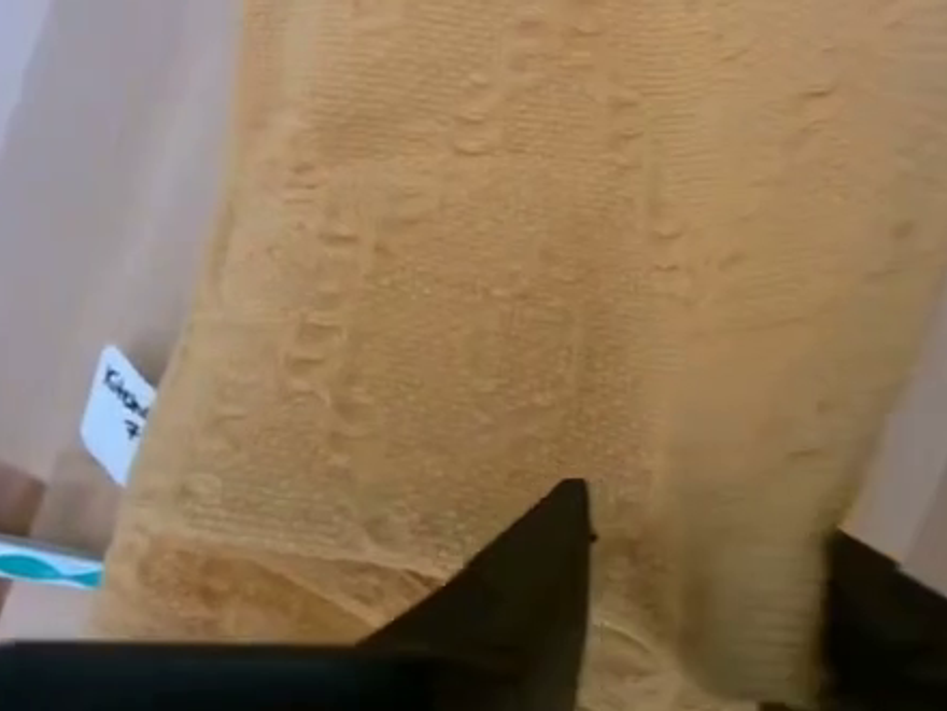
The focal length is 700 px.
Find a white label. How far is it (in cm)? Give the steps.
Pixel: (123, 395)
Edges: (102, 465), (130, 365)
Apparent size = sqrt((130 - 102)^2 + (465 - 365)^2) = 104 px
Physical size ≈ 2.7 cm
Distance = focal length * physical size / apparent size = 700 * 2.7 / 104 = 18.2 cm
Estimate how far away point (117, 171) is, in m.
0.181
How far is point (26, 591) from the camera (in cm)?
18.0
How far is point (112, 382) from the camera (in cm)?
17.9
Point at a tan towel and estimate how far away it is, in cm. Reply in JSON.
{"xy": [483, 266], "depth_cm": 12.5}
